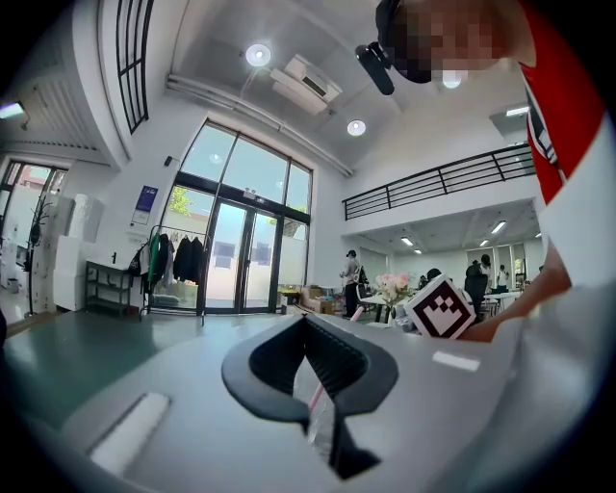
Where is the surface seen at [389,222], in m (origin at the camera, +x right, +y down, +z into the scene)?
(2.288, -0.591, 3.650)

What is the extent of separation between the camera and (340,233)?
15.497ft

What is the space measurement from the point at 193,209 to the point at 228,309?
6.971 ft

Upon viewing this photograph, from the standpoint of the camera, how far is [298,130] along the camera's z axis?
12.254 feet

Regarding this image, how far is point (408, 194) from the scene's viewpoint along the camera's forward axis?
3.33 metres

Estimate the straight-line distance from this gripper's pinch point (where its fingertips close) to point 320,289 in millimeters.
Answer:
3680

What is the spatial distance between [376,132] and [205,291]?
6.75m

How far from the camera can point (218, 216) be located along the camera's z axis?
271.6 cm

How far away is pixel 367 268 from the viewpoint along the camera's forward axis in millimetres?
5629

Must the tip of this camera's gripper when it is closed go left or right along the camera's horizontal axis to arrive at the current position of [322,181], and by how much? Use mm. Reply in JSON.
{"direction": "right", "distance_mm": 536}

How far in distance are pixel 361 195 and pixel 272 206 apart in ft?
9.41

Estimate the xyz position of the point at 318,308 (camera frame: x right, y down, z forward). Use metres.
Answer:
(0.272, 1.443, 3.092)

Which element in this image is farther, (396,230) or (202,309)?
(396,230)

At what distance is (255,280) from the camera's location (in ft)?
10.20

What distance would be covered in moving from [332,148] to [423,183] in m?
3.27

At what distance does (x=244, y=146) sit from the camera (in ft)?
10.49

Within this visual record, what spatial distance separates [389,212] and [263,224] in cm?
338.3

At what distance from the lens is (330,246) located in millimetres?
4366

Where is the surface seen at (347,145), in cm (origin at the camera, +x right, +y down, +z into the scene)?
(156.1, -367.4, 469.3)

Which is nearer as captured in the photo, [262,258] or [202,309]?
[202,309]

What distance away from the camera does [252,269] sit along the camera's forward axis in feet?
10.17

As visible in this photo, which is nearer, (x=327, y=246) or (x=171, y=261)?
(x=171, y=261)

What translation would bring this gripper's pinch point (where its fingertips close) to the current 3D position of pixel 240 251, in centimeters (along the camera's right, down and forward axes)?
(-141.7, 10.6, 284.2)

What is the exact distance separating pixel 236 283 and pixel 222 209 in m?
1.59

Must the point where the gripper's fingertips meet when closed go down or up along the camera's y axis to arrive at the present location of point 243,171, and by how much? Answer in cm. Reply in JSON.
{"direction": "up", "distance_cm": 181.3}
